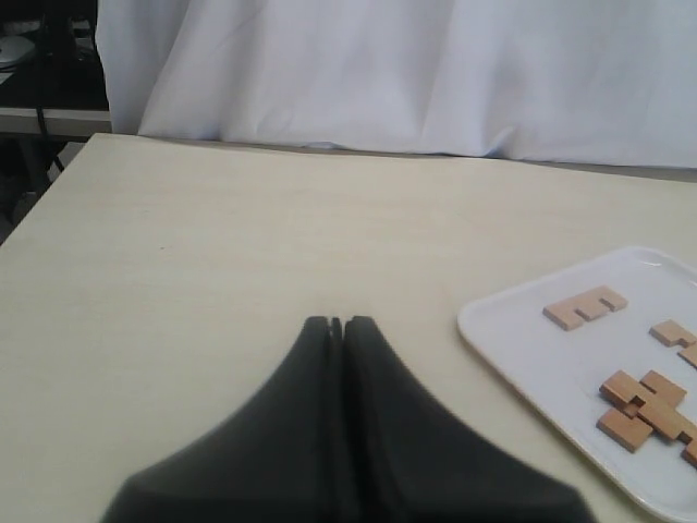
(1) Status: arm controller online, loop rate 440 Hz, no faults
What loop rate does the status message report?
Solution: 440 Hz
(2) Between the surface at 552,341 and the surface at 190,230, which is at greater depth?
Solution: The surface at 190,230
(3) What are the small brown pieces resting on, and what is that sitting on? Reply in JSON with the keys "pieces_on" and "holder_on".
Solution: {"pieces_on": "white tray", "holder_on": "table"}
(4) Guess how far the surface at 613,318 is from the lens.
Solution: Roughly 43.3 centimetres
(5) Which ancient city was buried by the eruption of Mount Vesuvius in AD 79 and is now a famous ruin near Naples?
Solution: Pompeii was buried by that eruption.
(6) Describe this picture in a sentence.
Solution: A dark gripper points out over a pale wooden table holding a white tray of brown wooden pieces, with a white cloth hanging behind it.
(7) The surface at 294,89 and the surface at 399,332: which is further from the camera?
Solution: The surface at 294,89
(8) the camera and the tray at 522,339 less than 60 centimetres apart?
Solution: Yes
